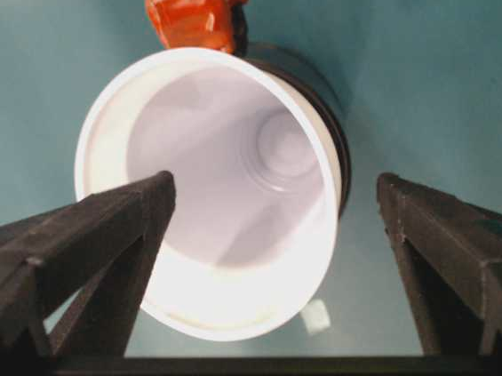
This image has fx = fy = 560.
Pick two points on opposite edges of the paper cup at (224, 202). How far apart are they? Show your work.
Physical size ≈ 8.0 cm
Edge pixels: (139, 60), (293, 316)
Apparent size = √((293 − 139)² + (316 − 60)²) = 299 px
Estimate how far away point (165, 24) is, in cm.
15.5
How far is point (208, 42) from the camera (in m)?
0.157
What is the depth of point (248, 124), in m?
0.216
